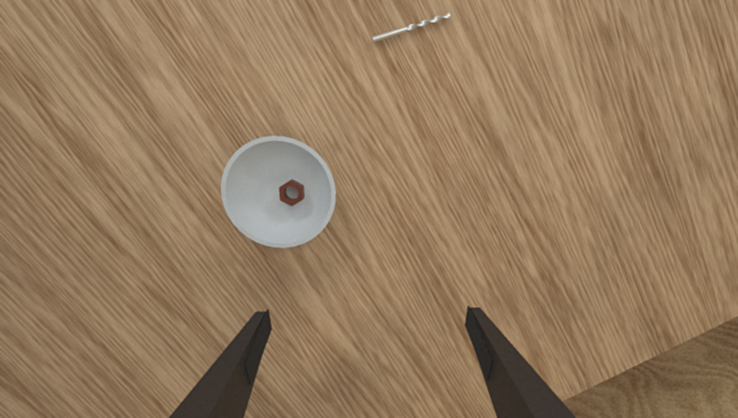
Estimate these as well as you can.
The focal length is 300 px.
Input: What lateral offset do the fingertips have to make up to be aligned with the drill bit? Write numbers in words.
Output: Right by twenty-eight millimetres
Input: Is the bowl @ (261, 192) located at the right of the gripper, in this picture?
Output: No
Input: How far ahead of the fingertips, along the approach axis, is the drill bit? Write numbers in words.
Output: One hundred twenty-nine millimetres
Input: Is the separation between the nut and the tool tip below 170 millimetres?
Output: Yes
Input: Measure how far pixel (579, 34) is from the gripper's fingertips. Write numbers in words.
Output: Two hundred thirty-four millimetres
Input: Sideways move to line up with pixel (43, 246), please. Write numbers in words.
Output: Left by two hundred forty-two millimetres
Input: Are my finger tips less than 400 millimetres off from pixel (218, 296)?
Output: Yes
